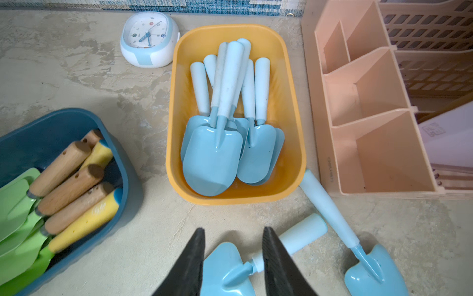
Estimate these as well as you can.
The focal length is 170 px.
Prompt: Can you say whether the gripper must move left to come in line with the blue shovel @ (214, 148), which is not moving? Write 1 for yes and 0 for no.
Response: 1

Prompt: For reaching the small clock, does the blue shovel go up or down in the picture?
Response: up

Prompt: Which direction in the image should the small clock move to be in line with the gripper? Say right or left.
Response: right

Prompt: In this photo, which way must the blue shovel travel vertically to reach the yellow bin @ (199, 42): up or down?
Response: up

